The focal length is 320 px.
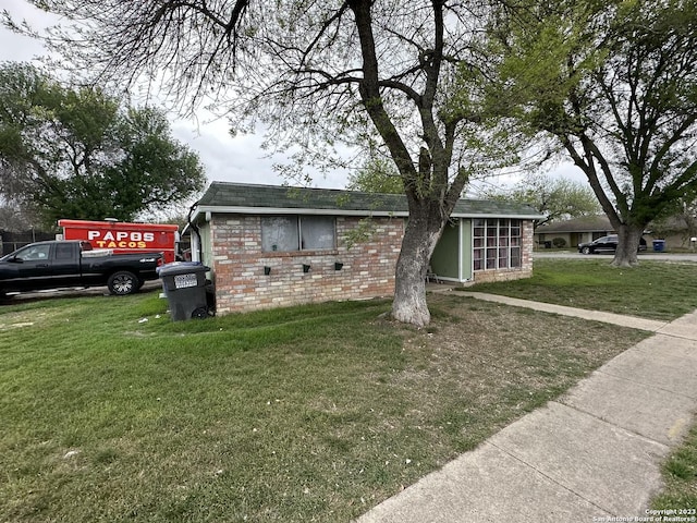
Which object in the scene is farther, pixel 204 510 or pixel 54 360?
pixel 54 360

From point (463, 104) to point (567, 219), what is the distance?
144 feet

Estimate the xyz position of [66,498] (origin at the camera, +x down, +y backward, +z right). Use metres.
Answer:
(1.44, -1.93, -1.71)

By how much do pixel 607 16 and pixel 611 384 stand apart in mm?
9113

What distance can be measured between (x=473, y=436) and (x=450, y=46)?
248 inches

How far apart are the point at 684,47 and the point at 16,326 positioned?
2026cm

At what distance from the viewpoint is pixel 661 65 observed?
11461mm

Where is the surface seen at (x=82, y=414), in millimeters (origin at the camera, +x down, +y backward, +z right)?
(1376, -2850, -2395)

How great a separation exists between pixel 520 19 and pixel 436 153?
247 centimetres

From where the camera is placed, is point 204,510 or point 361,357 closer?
point 204,510

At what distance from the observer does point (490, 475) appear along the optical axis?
2.13 m

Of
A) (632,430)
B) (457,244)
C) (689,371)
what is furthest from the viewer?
(457,244)

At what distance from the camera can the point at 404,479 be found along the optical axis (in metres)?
2.08

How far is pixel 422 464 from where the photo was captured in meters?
2.23

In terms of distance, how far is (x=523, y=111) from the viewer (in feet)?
14.3

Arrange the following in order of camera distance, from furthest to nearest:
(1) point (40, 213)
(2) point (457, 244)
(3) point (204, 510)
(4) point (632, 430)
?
1. (1) point (40, 213)
2. (2) point (457, 244)
3. (4) point (632, 430)
4. (3) point (204, 510)

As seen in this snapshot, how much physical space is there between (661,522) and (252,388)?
3186 millimetres

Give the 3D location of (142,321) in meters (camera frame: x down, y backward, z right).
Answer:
(1.17, -6.14, -4.00)

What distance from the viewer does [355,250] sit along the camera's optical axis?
25.8 feet

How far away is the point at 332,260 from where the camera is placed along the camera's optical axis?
753 cm

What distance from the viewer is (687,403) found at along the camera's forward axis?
308 centimetres

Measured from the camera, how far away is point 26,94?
15305mm

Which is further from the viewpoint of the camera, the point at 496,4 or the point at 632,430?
the point at 496,4
